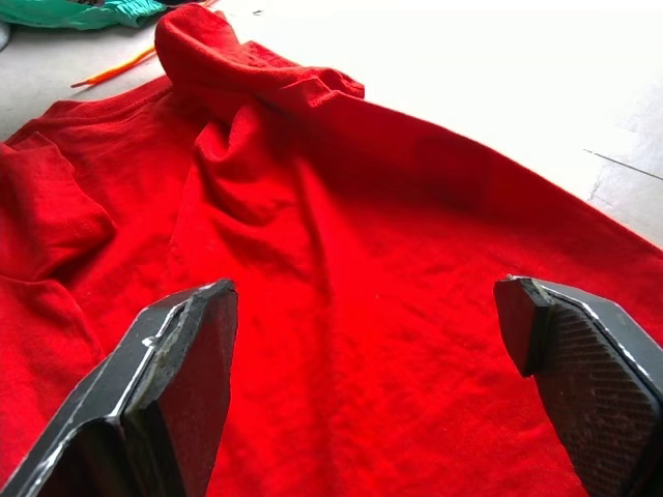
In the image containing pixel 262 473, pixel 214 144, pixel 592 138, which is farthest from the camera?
pixel 214 144

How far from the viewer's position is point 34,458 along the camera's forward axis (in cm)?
5.1

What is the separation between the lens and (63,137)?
277 mm

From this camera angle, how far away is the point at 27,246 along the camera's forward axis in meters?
0.219

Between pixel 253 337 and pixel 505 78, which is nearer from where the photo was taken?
pixel 253 337

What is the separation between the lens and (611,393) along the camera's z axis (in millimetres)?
62

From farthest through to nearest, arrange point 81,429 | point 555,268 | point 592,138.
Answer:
point 592,138 → point 555,268 → point 81,429

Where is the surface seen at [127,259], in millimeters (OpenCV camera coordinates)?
(-106, 7, 210)

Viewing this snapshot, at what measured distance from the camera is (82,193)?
0.774 ft

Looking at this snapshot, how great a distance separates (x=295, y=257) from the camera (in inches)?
7.66

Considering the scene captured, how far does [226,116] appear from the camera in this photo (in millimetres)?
250

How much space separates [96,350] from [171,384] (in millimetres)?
149

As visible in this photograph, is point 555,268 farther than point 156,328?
Yes

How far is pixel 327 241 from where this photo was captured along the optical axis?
0.194m

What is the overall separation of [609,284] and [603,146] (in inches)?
3.20

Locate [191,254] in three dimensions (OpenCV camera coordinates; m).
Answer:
(-0.069, 0.004, 0.201)

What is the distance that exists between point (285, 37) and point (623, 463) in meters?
0.330

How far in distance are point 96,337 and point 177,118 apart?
0.153m

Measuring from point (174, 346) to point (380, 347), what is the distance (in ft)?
0.365

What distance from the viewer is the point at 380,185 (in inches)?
8.34

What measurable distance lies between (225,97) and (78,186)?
4.04 inches

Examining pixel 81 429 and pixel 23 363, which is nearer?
pixel 81 429

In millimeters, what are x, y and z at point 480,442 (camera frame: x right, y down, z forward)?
(51, 68, 139)
